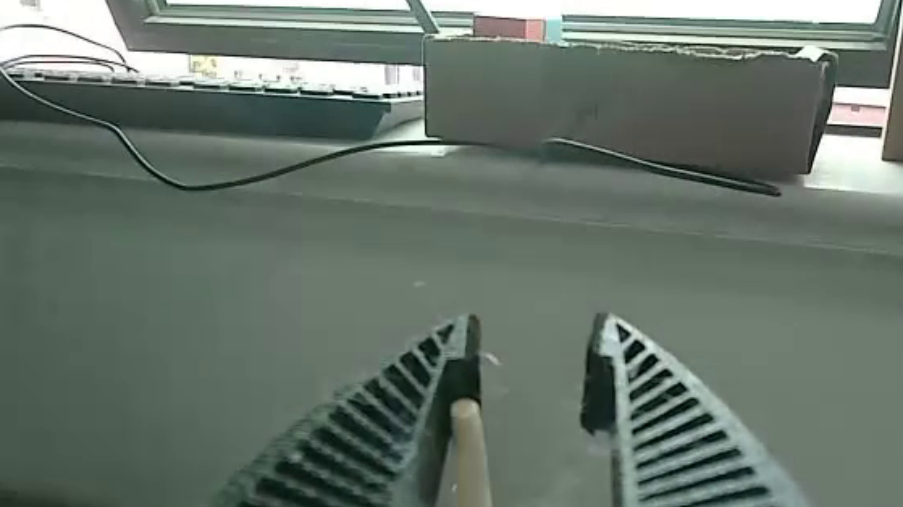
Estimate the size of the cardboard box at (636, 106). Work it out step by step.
True size ≈ 18.2 cm
Opposite edges: (425, 99), (828, 114)
Size in pixels = sqrt((828 - 425)^2 + (114 - 99)^2) = 403 px
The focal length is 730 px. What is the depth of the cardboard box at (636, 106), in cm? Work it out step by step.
Depth = focal length * true size / size in pixels = 730 * 18.2 / 403 = 33.0 cm
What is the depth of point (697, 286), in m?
0.356
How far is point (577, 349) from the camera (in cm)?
38.1
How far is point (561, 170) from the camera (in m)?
0.335
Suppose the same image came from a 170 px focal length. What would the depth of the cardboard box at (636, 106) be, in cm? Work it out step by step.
Depth = focal length * true size / size in pixels = 170 * 18.2 / 403 = 7.7 cm
